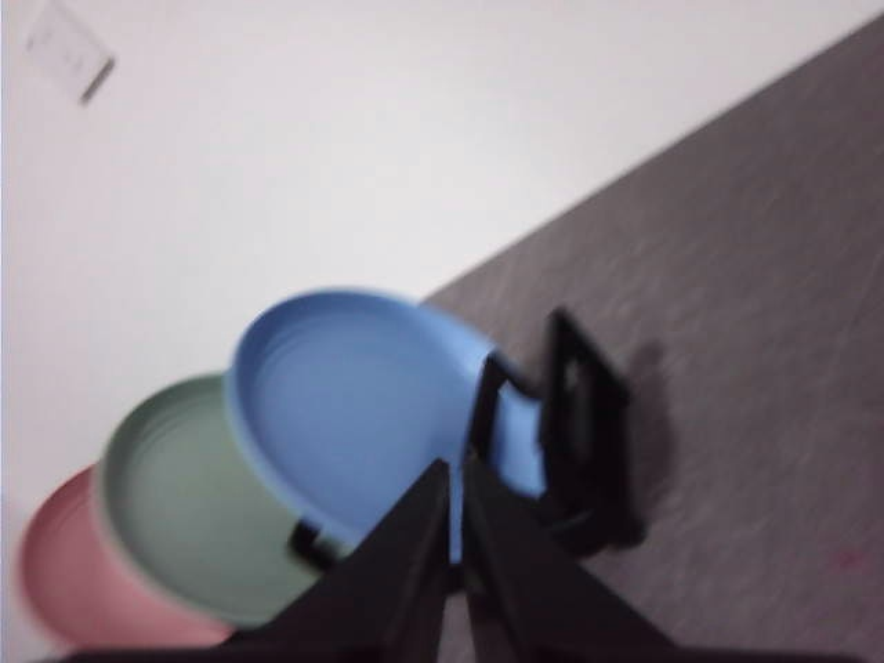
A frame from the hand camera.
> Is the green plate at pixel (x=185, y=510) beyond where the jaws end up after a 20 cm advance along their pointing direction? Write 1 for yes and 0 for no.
1
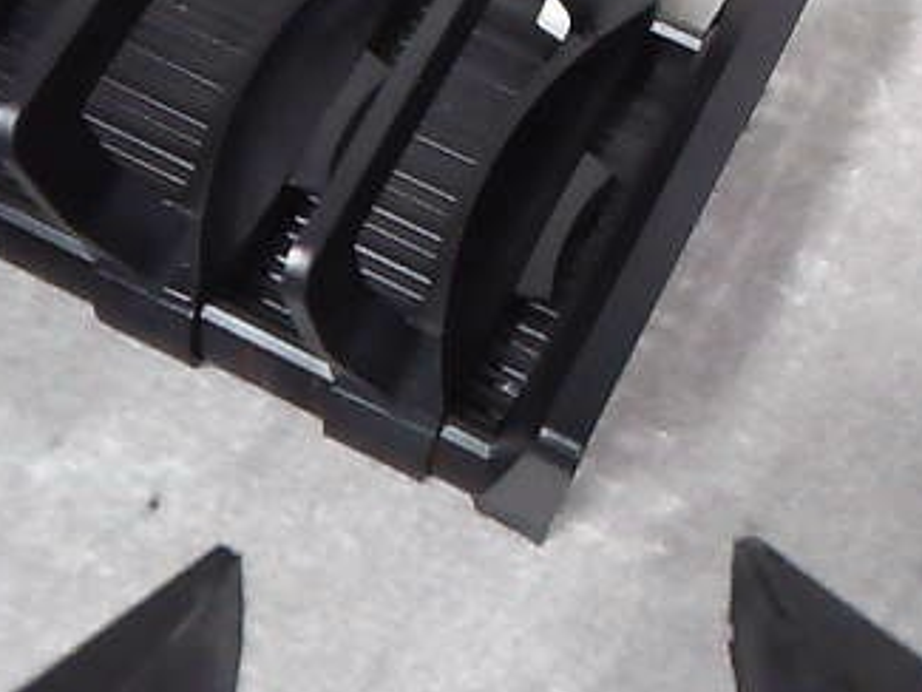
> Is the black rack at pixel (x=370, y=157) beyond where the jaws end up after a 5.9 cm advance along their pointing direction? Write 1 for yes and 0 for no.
1
